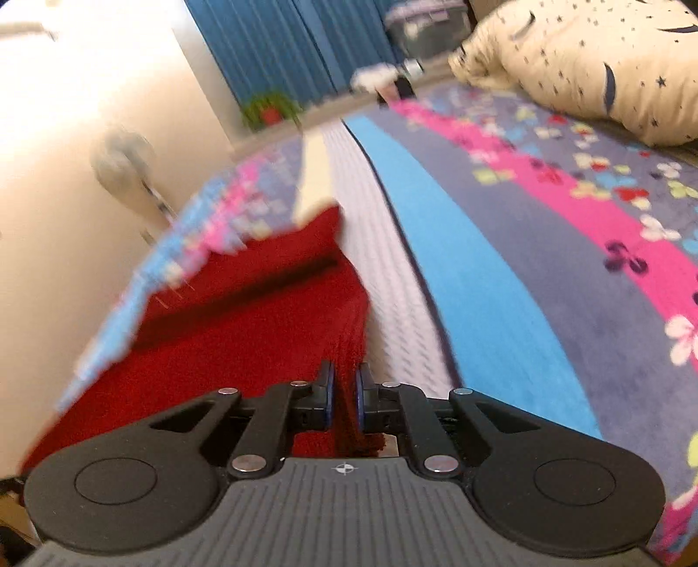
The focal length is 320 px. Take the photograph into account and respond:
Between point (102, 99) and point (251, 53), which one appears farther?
point (251, 53)

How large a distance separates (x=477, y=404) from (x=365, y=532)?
0.176ft

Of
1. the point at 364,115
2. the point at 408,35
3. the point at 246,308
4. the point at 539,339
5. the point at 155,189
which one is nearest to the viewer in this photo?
the point at 539,339

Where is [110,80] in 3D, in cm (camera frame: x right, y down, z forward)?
(-169.3, -151.6, 151.2)

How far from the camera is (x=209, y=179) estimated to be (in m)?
2.077

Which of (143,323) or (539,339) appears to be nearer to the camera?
(539,339)

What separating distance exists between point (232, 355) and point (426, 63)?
7.449ft

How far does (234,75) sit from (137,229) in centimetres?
148.1

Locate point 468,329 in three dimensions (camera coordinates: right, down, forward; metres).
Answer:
(0.125, 0.039, 0.314)

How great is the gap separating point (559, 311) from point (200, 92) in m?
2.294

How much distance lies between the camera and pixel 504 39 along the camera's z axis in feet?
2.564

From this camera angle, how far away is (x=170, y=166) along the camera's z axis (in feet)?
6.442

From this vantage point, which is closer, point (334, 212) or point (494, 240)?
point (494, 240)

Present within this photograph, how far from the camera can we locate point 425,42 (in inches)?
65.54

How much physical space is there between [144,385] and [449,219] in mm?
528

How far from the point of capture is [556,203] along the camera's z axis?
1.368 feet

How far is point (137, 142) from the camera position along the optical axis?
1.588 meters

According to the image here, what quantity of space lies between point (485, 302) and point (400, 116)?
1151 mm

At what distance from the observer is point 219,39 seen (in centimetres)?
195.1

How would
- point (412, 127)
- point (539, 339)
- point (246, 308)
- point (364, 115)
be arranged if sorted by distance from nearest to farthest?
1. point (539, 339)
2. point (246, 308)
3. point (412, 127)
4. point (364, 115)

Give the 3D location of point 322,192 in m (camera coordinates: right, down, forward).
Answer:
(-0.057, -0.246, 0.789)

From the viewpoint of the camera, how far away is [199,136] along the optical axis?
6.212 ft

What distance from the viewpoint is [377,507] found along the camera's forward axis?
4.6cm
